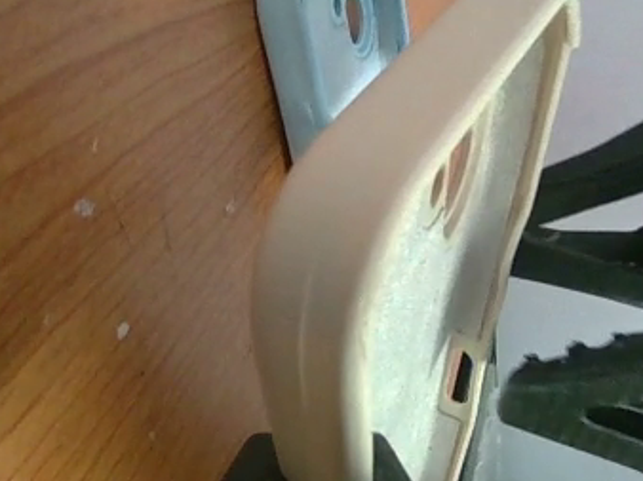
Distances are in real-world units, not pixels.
Please estimate how far the spot at pixel (x=229, y=318) lies from the spot at pixel (x=628, y=251). Answer: 10.5 cm
What is the distance between the spot at pixel (x=326, y=88) and the spot at pixel (x=489, y=170), measured point to point? Answer: 6.5 cm
Range to the spot at pixel (x=628, y=251)? Answer: 19.3 cm
what depth is the spot at pixel (x=229, y=318) at Answer: 16.0 cm
